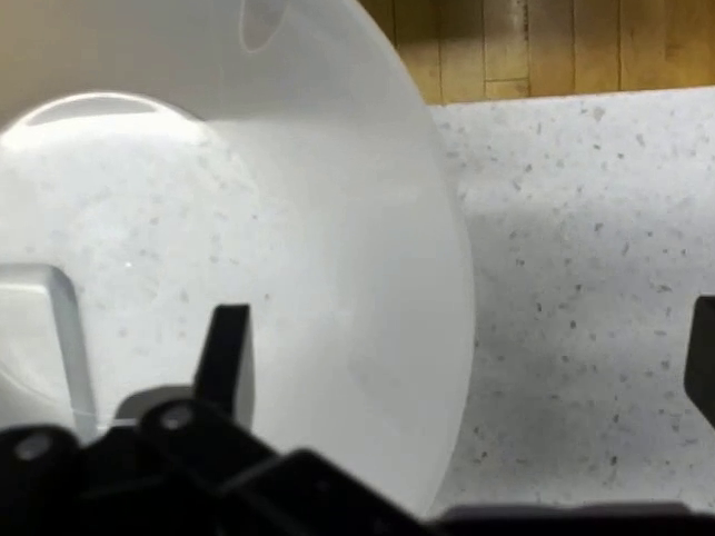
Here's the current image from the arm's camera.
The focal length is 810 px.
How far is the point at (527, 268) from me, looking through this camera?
roughly 255 millimeters
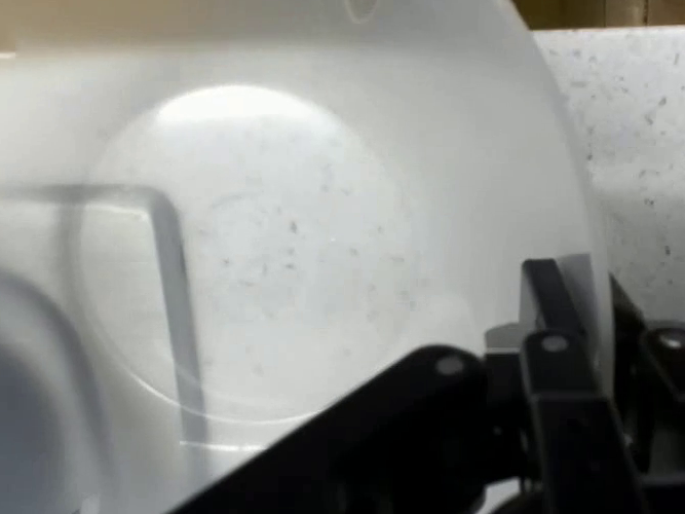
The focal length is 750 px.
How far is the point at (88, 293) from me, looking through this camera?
roughly 254 millimeters
